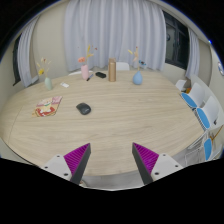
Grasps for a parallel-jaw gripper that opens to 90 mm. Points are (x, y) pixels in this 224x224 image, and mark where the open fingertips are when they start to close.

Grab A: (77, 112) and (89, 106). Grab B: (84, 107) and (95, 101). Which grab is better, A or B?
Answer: A

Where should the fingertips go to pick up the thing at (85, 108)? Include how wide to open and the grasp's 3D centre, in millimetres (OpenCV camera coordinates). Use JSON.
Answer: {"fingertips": [[77, 112], [91, 107]], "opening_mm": 85, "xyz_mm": [-155, -8, 482]}

